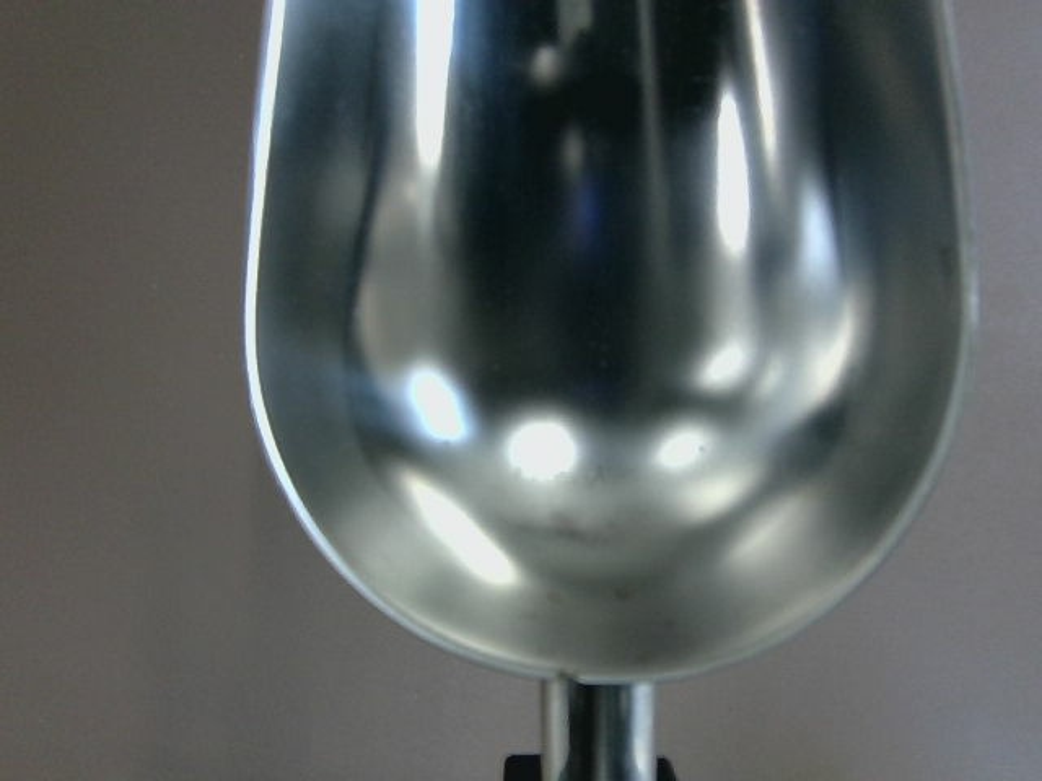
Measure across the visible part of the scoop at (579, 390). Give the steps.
Physical size ≈ 12.3 cm
Edges: (251, 390), (959, 390)
Size in pixels = 959 - 251 = 708 px
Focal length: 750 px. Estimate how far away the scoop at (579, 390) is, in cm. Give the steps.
Depth = focal length * physical size / size in pixels = 750 * 12.3 / 708 = 13.0 cm
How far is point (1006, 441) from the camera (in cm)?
27.4
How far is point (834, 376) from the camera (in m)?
0.136
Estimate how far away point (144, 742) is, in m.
0.280
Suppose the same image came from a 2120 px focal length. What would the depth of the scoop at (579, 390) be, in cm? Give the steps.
Depth = focal length * physical size / size in pixels = 2120 * 12.3 / 708 = 36.8 cm
